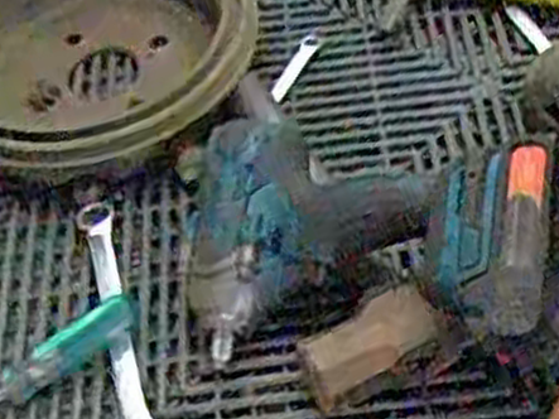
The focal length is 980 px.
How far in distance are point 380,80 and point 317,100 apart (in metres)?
0.05

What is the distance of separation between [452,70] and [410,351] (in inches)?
10.58

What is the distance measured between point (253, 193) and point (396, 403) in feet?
0.49

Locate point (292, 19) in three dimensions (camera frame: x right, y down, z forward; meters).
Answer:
(0.011, -0.149, 0.777)

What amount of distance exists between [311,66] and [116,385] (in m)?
0.28

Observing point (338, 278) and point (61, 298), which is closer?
point (338, 278)

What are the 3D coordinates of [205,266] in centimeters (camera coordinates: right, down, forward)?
(-4.3, 3.3, 57.2)

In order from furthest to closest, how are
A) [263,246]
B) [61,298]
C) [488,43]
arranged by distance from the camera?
[488,43]
[61,298]
[263,246]

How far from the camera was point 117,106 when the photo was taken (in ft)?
2.56

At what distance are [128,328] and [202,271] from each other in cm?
6.8

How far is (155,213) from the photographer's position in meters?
0.68

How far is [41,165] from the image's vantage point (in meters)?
0.67

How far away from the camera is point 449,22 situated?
75.0cm

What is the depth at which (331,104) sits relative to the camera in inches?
28.13

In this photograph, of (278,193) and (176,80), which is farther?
(176,80)

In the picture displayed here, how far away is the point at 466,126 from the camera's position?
691 millimetres

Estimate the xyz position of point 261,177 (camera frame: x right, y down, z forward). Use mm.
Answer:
(-10, -19, 594)

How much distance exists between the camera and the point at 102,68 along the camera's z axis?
0.76 metres

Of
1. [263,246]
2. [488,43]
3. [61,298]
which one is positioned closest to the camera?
[263,246]

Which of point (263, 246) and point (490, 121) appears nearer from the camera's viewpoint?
point (263, 246)

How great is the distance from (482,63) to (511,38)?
0.098 feet

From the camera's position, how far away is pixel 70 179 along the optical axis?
26.39 inches

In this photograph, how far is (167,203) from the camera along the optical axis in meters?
0.68
